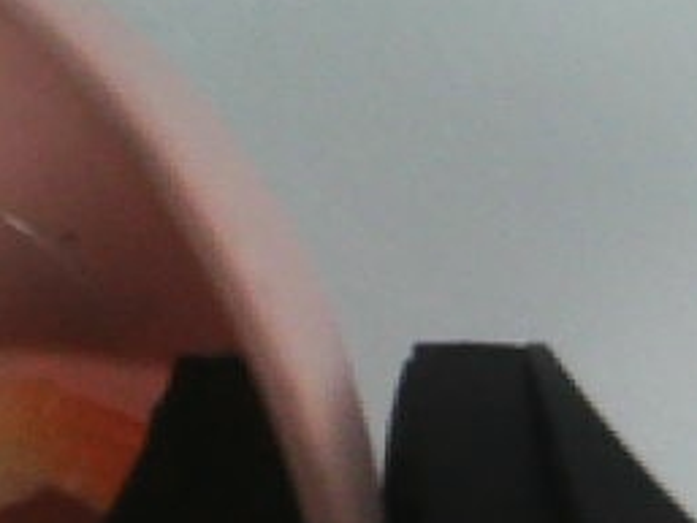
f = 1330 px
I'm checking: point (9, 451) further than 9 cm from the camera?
yep
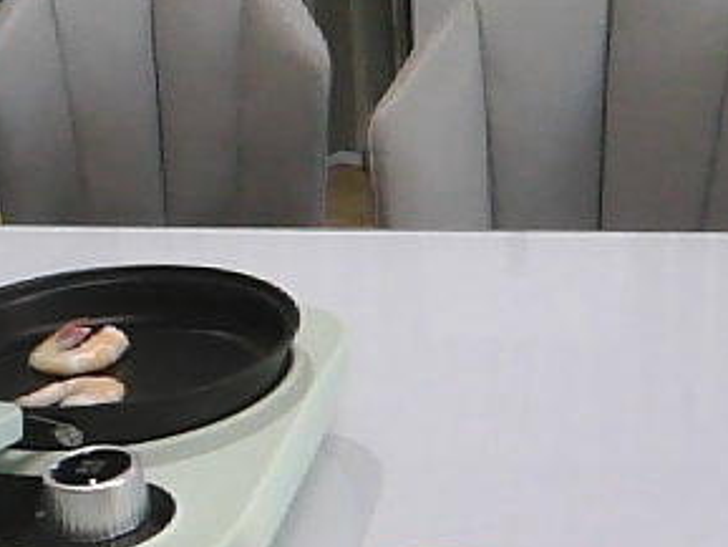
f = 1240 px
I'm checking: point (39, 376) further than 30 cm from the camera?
yep
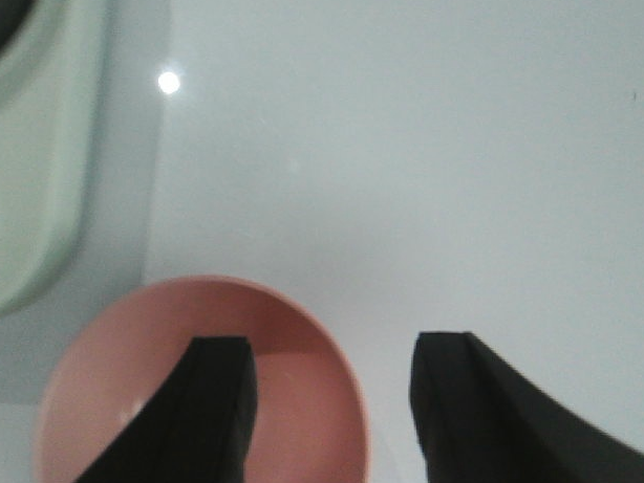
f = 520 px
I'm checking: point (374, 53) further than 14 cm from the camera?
yep
